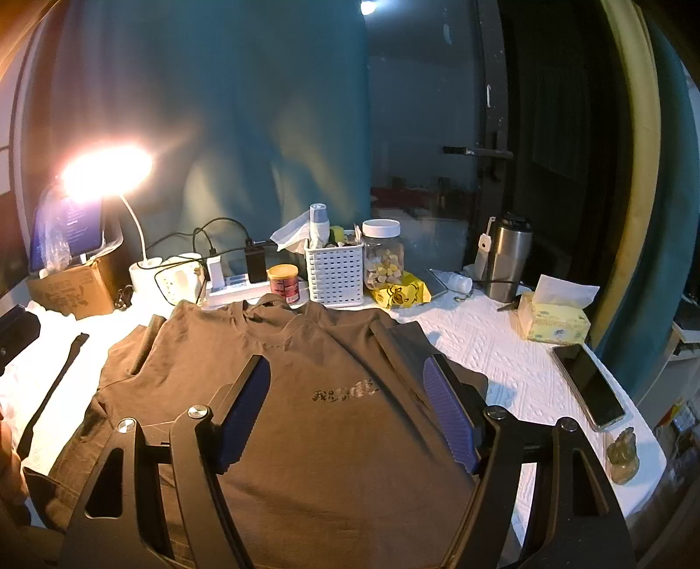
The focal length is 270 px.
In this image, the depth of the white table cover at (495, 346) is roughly thirty-six centimetres.
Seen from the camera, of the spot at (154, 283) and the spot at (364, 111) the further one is the spot at (154, 283).
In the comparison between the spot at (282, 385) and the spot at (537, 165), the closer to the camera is the spot at (282, 385).
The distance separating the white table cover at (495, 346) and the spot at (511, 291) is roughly fifteen centimetres.
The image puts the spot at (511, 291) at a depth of forty-five centimetres.
